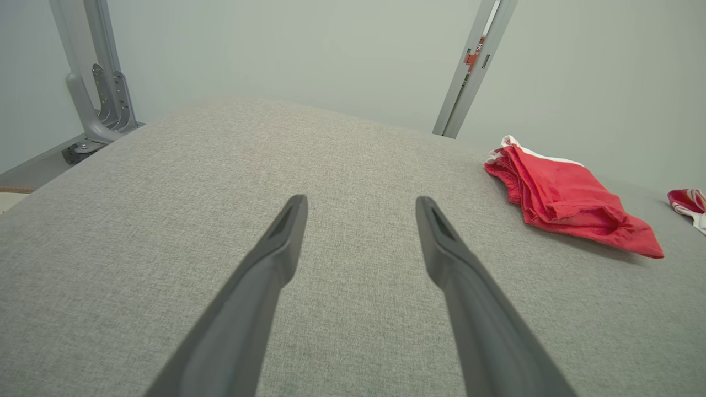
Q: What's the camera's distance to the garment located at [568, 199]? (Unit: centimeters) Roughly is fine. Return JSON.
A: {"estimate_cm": 29}
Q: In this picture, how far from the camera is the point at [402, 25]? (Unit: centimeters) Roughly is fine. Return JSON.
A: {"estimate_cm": 66}
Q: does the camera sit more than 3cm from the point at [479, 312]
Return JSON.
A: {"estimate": true}
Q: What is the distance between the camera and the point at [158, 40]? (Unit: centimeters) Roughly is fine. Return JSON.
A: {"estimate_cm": 73}
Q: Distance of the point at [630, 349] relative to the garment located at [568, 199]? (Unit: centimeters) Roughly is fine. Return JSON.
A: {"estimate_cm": 15}
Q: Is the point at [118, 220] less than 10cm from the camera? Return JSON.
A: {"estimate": false}
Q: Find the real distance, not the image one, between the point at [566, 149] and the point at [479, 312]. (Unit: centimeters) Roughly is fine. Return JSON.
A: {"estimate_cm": 98}
